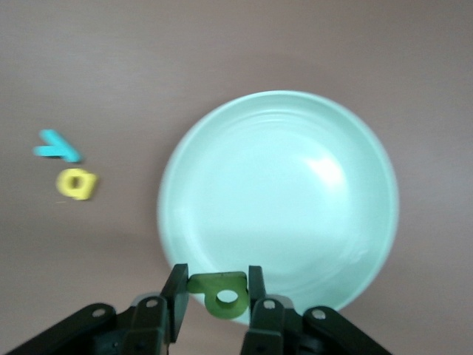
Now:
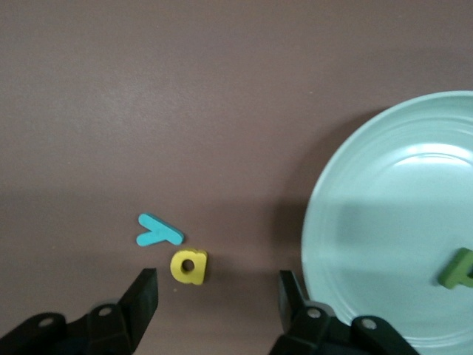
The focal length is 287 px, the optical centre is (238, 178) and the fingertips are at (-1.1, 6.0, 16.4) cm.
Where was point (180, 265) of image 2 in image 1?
[68, 181]
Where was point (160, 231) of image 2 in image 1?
[60, 147]
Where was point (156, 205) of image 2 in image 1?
[64, 126]
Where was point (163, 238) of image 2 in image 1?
[60, 154]
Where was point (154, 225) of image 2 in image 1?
[56, 142]
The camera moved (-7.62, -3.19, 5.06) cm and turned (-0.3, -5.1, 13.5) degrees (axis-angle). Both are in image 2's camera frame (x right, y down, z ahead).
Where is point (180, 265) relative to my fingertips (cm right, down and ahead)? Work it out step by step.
Same point in image 1: (68, 181)
Lens distortion: small
Without the rotation = (68, 181) rotated by (0.3, 5.1, -13.5) degrees = (106, 214)
Shift in x = 106 - 180 = -74 px
Pixels from centre = 106 - 238 = -132 px
Depth = (focal length * move right - pixels from centre * move ahead) / shift = (287 * (-7.62) - (-132) * 5.06) / (-74) = (-2186.94 - (-667.92)) / (-74) = -1519.02 / (-74) = 20.5 cm
Right of the camera = (x - centre x) * depth / focal length = (180 - 238) * 20.5 / 287 = -4.1 cm
Down from the camera = (y - centre y) * depth / focal length = (265 - 178) * 20.5 / 287 = 6.2 cm
Offset = (right, down, depth) - fingertips = (-4.1, 6.2, 20.5) - (-1.1, 6.0, 16.4) = (-3.0, 0.2, 4.1) cm
Between the fingers? no
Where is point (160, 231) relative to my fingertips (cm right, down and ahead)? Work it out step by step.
Same point in image 1: (60, 147)
Lens distortion: small
Without the rotation = (60, 147) rotated by (0.3, 5.1, -13.5) degrees = (91, 184)
Shift in x = 91 - 160 = -69 px
Pixels from centre = 91 - 238 = -147 px
Depth = (focal length * move right - pixels from centre * move ahead) / shift = (287 * (-7.62) - (-147) * 5.06) / (-69) = (-2186.94 - (-743.82)) / (-69) = -1443.12 / (-69) = 20.9 cm
Right of the camera = (x - centre x) * depth / focal length = (160 - 238) * 20.9 / 287 = -5.7 cm
Down from the camera = (y - centre y) * depth / focal length = (231 - 178) * 20.9 / 287 = 3.9 cm
Offset = (right, down, depth) - fingertips = (-5.7, 3.9, 20.9) - (-1.1, 6.0, 16.4) = (-4.6, -2.1, 4.5) cm
Between the fingers? no
